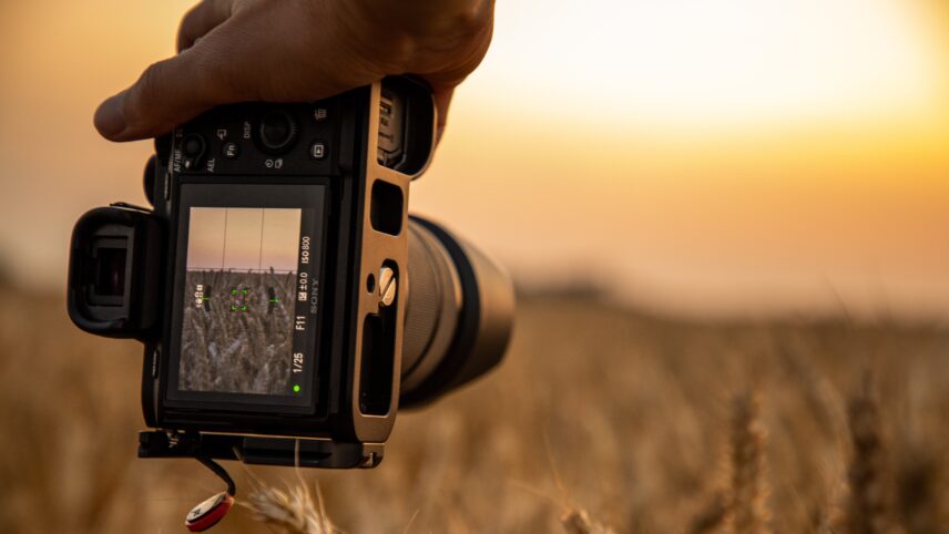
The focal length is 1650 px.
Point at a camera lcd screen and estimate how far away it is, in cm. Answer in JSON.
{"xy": [248, 295], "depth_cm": 52.9}
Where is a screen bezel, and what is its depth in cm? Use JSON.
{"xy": [179, 287], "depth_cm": 53.4}
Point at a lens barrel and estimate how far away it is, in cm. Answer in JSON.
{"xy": [450, 314], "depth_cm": 64.0}
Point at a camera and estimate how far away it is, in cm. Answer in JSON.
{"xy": [291, 283], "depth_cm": 52.6}
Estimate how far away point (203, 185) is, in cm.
54.4
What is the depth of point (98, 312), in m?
0.541
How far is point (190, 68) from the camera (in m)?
0.524
